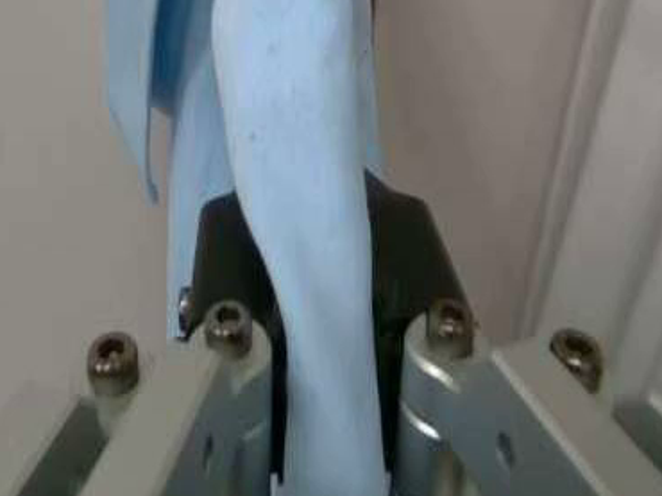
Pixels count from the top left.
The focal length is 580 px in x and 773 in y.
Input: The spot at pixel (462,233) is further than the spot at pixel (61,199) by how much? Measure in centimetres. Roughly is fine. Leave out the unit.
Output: 24
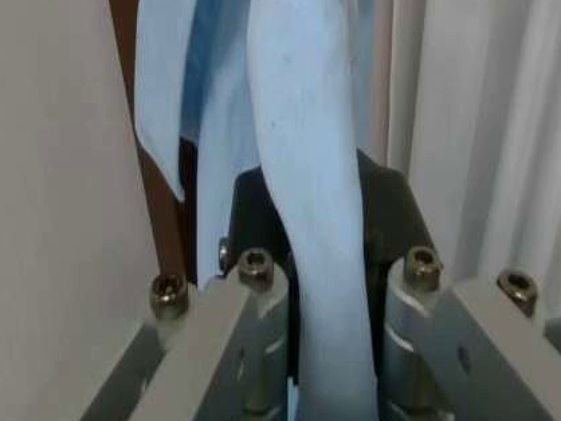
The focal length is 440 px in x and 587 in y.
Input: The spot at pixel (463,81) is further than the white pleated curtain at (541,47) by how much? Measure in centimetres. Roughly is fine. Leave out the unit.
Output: 8
